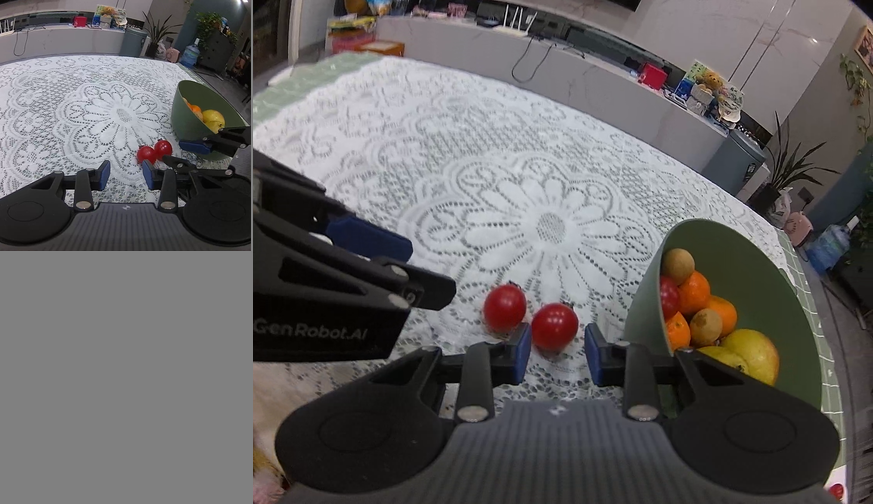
Compute the depth difference, the green bowl at column 738, row 263 minus the point at column 486, row 392.
A: 0.17 meters
B: 0.36 meters
Answer:
A
The point at column 714, row 64: more than 0.91 meters from the lens or not?
A: No
B: Yes
Answer:
B
Depth reading at the point at column 577, row 66?
A: 1.33 meters
B: 2.73 meters
Answer:
A
farther from camera: the point at column 622, row 356 than the point at column 704, row 146?
A: No
B: Yes
Answer:
A
What is the distance between the camera and the point at column 495, row 16?
A: 0.37 meters
B: 0.70 meters
C: 1.33 meters
Answer:
C
How far does the camera sit from the point at column 503, row 73?
A: 1.43 meters
B: 0.69 meters
Answer:
A
What distance separates the green bowl at column 738, row 263 from the point at column 495, row 16?
A: 1.99 meters
B: 1.26 meters
Answer:
A
Checking: how far is the point at column 503, row 73 from the point at column 486, row 392?
A: 3.58 meters
B: 14.24 meters
C: 7.14 meters
D: 1.80 meters
Answer:
D
